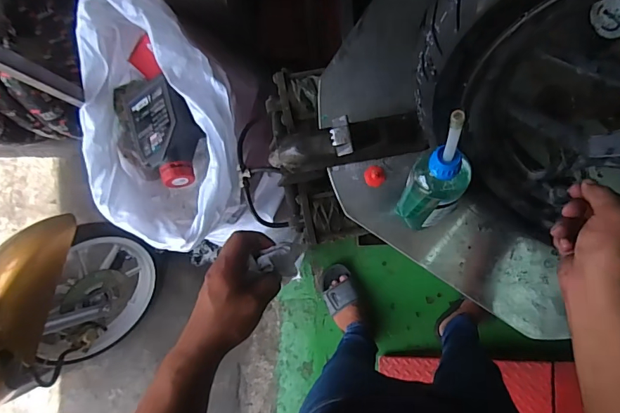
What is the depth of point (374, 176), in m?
0.554
